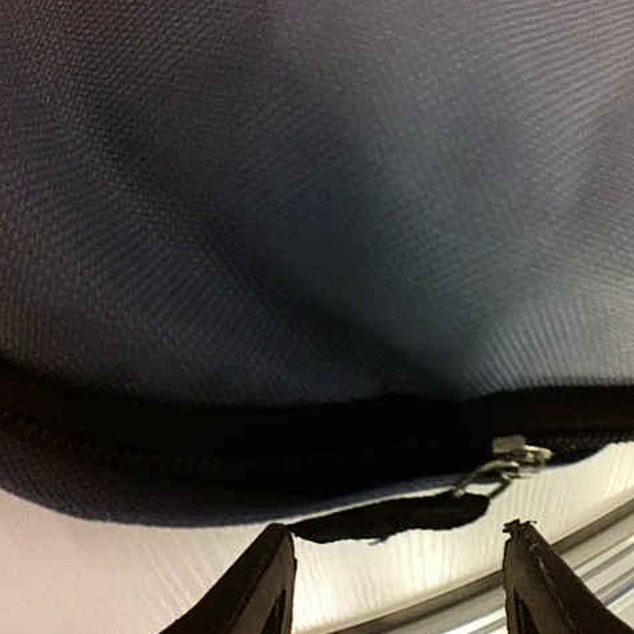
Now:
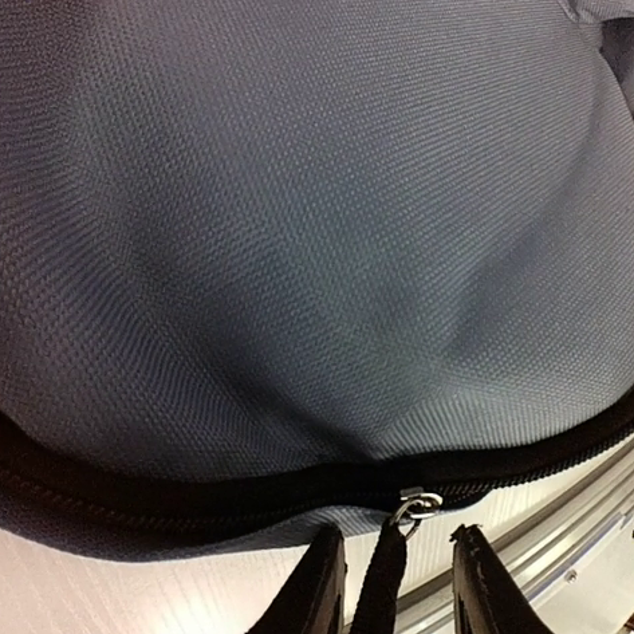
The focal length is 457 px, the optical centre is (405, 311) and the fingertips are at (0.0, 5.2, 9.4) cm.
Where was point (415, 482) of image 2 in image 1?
[514, 429]
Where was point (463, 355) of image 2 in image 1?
[589, 228]
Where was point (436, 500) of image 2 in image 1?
[542, 455]
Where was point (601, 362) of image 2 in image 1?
out of view
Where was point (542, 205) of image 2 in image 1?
out of view
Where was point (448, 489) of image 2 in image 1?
[561, 441]
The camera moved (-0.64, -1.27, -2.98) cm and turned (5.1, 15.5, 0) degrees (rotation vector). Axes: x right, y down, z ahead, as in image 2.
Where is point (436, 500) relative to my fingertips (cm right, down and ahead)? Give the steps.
Match in image 1: (542, 455)
Lens distortion: too large to triangulate
Depth ≈ 9.6 cm
Right of the camera ≈ 0.7 cm
Down from the camera ≈ 4.2 cm
From the fingertips = (right, down, depth) − fingertips = (0.7, 4.2, 9.6) − (0.0, 5.2, 9.4) = (0.7, -1.0, 0.2) cm
If I closed now, would that point be between the fingertips? maybe
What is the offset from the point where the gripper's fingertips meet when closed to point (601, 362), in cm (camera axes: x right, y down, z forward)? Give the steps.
Match in image 1: out of view, so can't triangulate
Depth ≈ 10.9 cm
Right of the camera ≈ 5.0 cm
Down from the camera ≈ 1.3 cm
From the fingertips = (right, down, depth) − fingertips = (5.0, 1.3, 10.9) − (0.0, 5.2, 9.4) = (5.0, -3.9, 1.5) cm
If I closed now, would that point be between the fingertips? no
